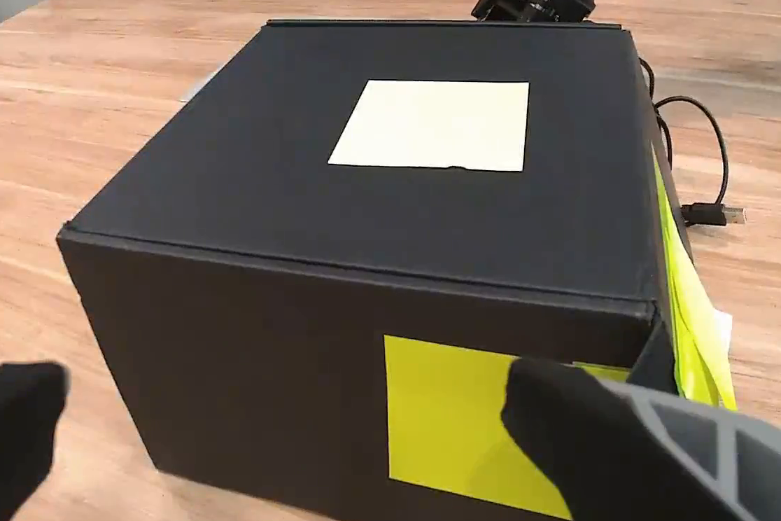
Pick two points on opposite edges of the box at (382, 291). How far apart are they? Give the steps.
Real span ≈ 20.8 cm
Edges: (75, 287), (666, 296)
Span in the image = √((666 - 75)² + (296 - 287)²) = 591 px
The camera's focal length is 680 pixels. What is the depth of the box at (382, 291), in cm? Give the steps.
Depth = focal length × real span / span in the image = 680 × 20.8 / 591 = 23.9 cm
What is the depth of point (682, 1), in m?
0.77
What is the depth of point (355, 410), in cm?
25.2
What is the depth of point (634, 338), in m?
0.19
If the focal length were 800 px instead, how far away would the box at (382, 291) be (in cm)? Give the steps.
Depth = focal length × real span / span in the image = 800 × 20.8 / 591 = 28.2 cm
